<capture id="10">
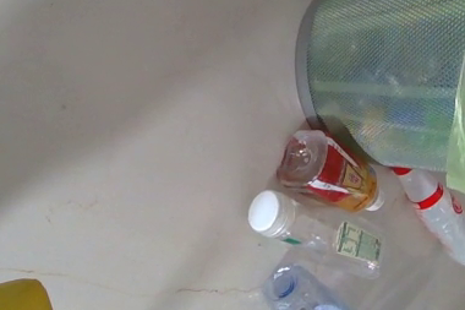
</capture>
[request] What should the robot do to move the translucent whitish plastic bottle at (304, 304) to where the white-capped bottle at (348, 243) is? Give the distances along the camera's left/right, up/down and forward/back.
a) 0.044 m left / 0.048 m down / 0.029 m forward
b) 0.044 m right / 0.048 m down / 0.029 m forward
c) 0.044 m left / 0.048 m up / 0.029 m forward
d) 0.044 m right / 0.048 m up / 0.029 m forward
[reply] d
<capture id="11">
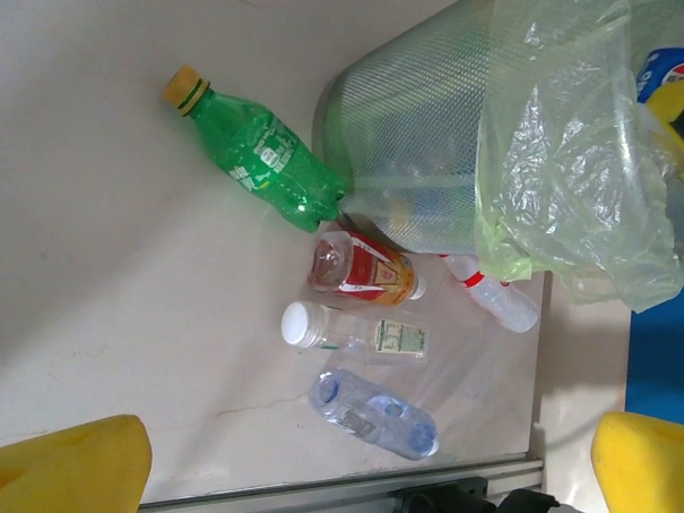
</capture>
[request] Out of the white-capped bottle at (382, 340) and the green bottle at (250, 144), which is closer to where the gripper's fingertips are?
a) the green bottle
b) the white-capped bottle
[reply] a
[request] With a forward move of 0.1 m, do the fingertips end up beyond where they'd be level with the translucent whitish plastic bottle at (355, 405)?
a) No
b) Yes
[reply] a
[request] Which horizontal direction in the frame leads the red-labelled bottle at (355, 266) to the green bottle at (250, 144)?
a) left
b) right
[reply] a
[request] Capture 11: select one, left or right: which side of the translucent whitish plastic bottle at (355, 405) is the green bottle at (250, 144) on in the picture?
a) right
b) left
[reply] b
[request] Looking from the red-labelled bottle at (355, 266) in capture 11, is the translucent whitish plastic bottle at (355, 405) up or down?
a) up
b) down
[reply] b
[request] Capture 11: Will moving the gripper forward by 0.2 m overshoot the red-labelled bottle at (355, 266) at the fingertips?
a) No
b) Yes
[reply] a
